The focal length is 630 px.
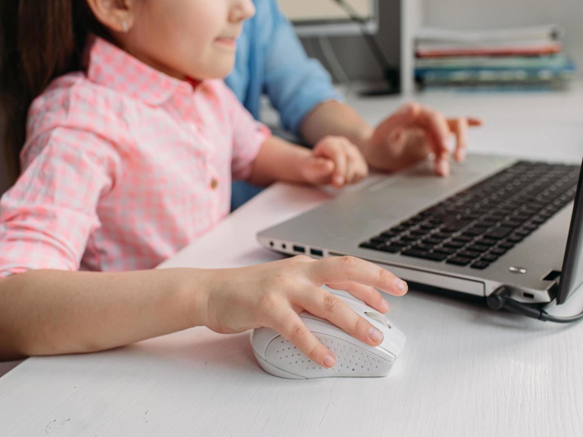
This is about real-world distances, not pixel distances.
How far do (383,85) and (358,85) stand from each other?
0.27ft

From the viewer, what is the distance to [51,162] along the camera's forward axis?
598mm

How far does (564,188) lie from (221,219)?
443mm

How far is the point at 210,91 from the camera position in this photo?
0.88 metres

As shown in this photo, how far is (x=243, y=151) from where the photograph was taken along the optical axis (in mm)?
971

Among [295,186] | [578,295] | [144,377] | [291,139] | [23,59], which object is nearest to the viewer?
[144,377]

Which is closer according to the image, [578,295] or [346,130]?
[578,295]

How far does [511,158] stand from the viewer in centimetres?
89

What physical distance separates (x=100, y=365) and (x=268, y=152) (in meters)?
0.55

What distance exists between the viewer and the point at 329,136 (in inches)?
37.1

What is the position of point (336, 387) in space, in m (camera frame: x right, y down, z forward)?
(0.03, 0.11, 0.41)

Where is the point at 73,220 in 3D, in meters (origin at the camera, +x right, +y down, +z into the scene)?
(-0.20, 0.00, 0.58)

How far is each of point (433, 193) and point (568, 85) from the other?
35.7 inches

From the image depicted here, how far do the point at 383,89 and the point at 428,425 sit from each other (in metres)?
1.32

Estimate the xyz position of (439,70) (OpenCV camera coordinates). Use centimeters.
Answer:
(35, -35, 152)

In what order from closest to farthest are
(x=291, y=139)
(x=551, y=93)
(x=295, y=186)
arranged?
1. (x=295, y=186)
2. (x=291, y=139)
3. (x=551, y=93)

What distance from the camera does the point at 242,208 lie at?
78 cm

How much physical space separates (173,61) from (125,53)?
58mm

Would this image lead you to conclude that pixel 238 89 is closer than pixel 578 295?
No

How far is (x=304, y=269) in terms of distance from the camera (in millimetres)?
459

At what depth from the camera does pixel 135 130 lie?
0.70 metres

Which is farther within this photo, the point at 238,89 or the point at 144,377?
the point at 238,89

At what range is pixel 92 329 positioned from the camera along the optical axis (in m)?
0.47
